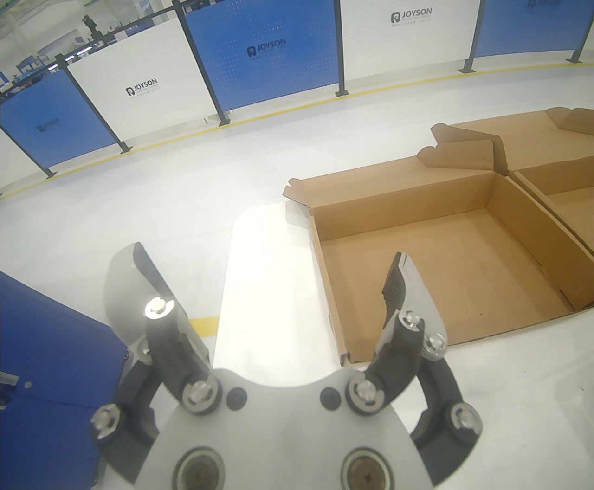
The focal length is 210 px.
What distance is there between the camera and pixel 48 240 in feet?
5.884

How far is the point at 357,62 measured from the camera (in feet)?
7.271

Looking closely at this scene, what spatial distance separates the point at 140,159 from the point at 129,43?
1.078 m

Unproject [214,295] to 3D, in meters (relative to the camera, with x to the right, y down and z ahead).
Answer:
(-0.398, 0.292, 1.151)

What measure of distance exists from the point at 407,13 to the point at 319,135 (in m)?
1.496

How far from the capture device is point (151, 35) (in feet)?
6.483

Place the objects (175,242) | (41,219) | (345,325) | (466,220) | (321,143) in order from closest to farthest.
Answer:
(345,325), (466,220), (175,242), (321,143), (41,219)

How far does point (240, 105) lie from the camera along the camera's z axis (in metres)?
2.369

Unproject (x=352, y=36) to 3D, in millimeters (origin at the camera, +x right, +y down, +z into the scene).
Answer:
(669, -2057, 2059)

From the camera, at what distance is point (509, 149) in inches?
14.24

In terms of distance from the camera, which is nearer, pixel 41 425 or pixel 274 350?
pixel 274 350

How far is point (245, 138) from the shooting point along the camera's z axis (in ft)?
7.394

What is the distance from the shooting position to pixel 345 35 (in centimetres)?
204.2

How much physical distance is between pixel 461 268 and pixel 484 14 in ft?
11.330

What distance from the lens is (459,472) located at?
0.196 meters

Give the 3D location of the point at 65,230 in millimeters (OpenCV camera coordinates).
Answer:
(-1954, -111, 1839)

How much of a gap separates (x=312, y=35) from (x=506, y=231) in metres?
2.490

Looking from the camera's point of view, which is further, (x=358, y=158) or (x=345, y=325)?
(x=358, y=158)

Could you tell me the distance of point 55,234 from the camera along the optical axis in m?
1.836

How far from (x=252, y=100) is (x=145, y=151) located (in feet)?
4.985

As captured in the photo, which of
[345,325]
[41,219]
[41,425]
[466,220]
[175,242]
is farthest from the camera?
[41,219]

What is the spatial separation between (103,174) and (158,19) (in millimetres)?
1684

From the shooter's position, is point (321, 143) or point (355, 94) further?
point (355, 94)
